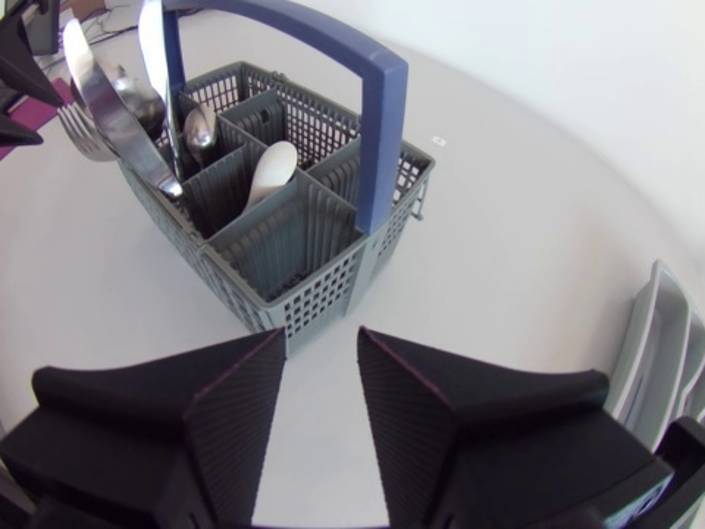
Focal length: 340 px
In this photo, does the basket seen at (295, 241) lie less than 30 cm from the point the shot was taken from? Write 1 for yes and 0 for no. 1
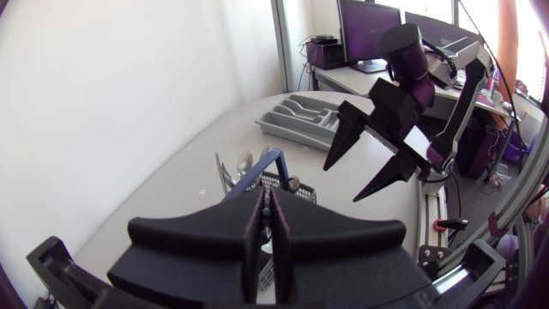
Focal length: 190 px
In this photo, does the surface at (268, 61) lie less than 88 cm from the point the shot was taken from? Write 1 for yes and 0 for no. 0
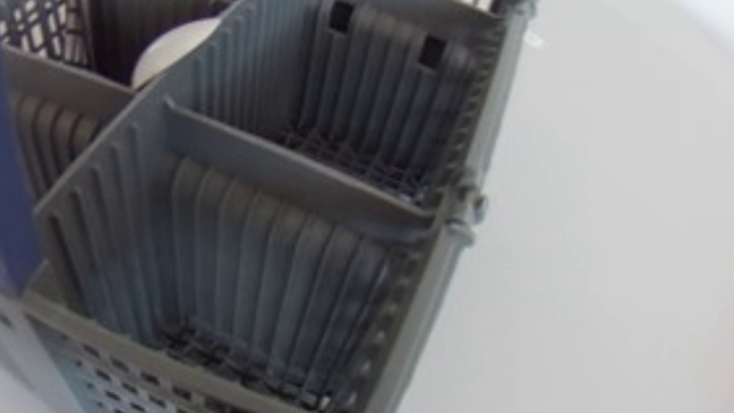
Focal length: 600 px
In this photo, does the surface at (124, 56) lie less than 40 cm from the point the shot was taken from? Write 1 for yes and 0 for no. 1
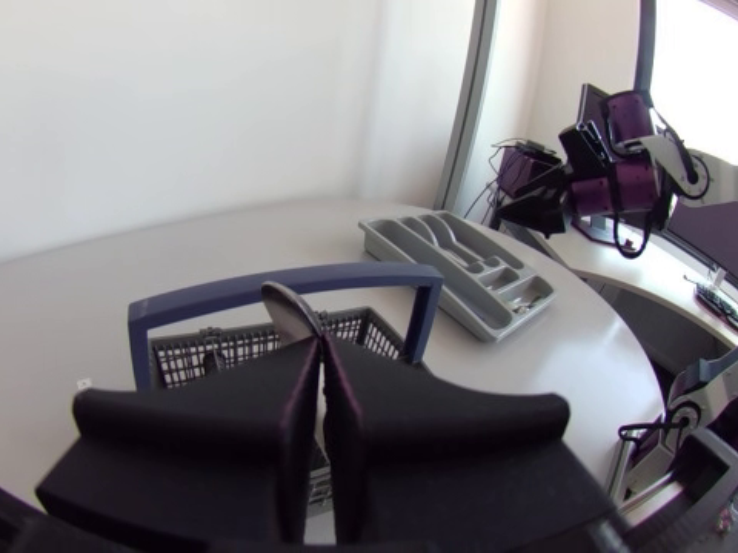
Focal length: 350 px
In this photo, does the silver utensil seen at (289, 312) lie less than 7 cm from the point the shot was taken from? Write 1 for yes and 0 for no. 0
